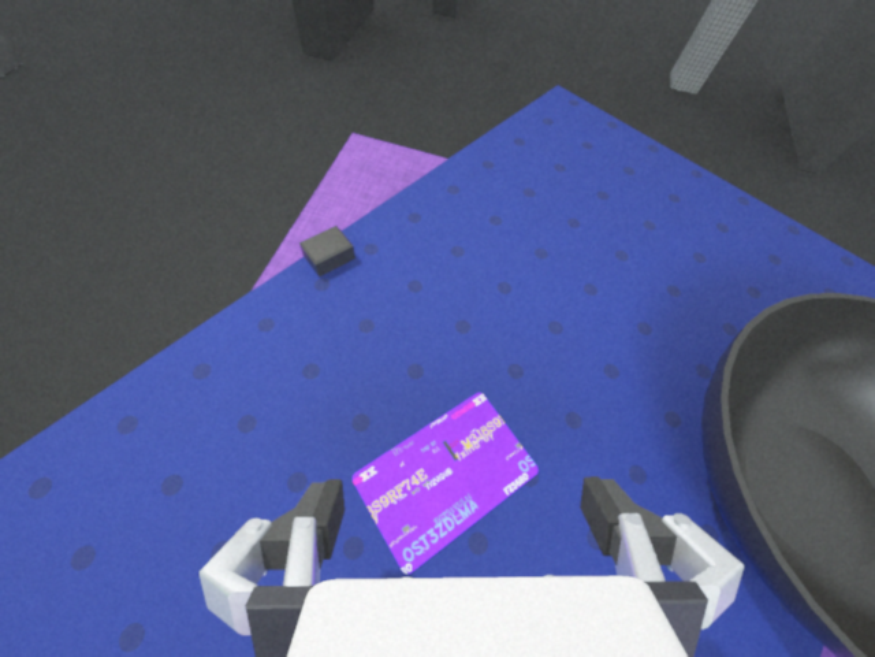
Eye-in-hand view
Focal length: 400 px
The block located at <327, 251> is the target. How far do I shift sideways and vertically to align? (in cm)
left: 7.9, up: 7.2
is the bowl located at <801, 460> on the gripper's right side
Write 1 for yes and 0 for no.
1
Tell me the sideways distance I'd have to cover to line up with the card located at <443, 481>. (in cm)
left: 0.6
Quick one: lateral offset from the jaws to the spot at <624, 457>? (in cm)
right: 9.6
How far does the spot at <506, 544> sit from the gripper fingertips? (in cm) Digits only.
7.5
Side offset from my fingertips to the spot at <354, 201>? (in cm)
left: 7.0
